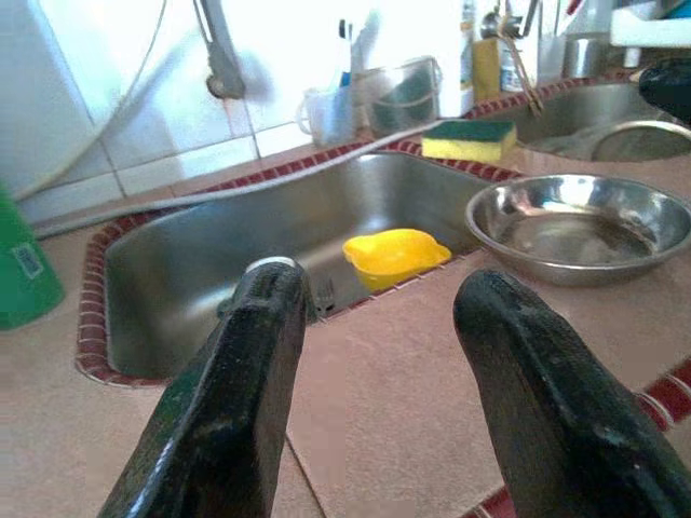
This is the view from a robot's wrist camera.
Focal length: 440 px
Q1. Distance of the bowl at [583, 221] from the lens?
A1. About 34.5 centimeters

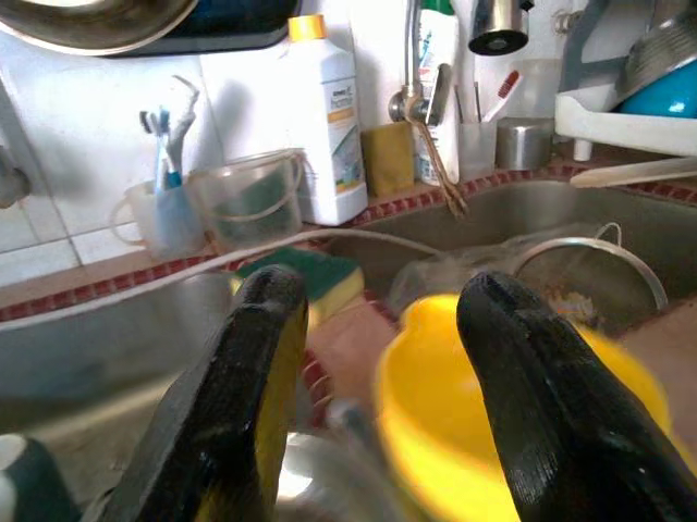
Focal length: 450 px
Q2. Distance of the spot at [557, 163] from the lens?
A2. About 67.0 centimeters

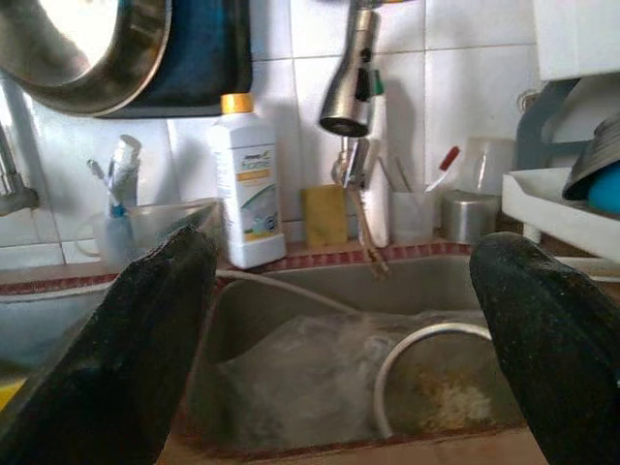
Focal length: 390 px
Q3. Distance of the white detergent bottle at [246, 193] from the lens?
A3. About 50.7 centimeters

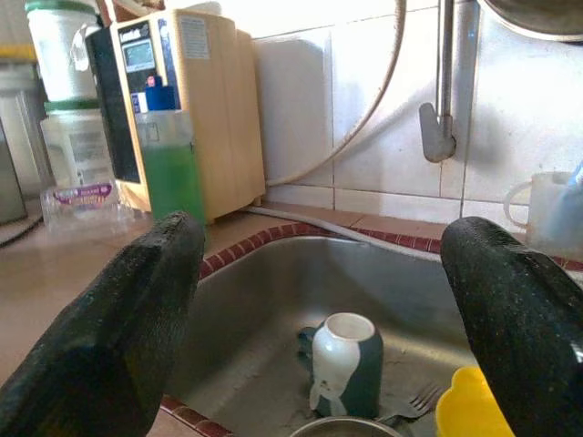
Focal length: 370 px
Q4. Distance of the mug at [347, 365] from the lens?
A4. About 37.2 centimeters

